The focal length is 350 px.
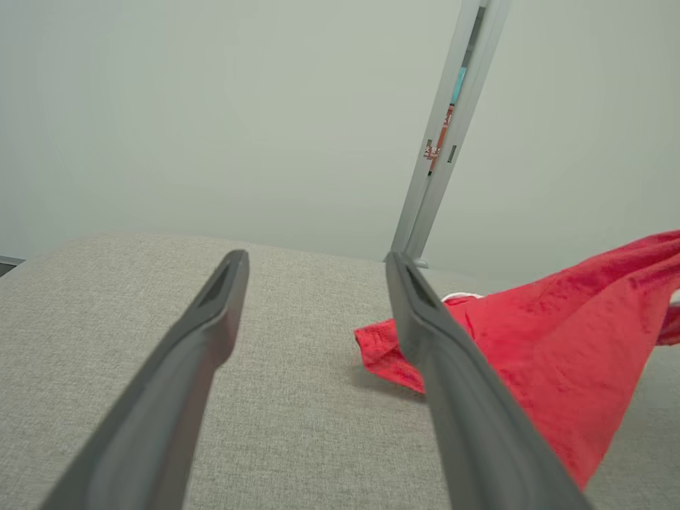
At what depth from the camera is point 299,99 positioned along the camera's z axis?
64.1 centimetres

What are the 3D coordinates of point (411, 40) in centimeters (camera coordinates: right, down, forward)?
(12.5, -37.9, 61.0)

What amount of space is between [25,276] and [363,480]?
36.8 cm

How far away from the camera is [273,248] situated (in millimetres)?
456

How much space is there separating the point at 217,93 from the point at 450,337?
2.237 ft

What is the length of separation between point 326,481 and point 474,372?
0.582 ft

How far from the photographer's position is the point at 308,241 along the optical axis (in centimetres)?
77.7

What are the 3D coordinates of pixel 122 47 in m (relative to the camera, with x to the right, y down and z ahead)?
(-0.393, -0.378, 0.573)

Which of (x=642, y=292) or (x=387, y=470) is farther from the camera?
(x=642, y=292)

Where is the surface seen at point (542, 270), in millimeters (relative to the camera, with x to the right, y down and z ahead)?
(466, 36, 846)

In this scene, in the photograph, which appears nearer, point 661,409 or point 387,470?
point 387,470

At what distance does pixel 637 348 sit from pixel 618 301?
0.122 feet

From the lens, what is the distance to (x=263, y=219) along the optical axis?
29.36 inches

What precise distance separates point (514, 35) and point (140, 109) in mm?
699

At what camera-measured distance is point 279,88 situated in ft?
2.062

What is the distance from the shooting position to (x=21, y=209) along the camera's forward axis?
0.694 metres

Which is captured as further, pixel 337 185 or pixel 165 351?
pixel 337 185

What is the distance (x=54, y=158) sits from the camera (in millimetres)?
651

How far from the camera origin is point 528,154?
71.8 centimetres

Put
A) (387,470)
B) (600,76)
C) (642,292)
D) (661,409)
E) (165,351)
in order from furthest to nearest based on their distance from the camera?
1. (600,76)
2. (661,409)
3. (642,292)
4. (387,470)
5. (165,351)

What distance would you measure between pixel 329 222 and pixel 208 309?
2.249 feet

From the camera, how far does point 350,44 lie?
605 mm

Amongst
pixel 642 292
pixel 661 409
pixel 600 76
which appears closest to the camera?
pixel 642 292
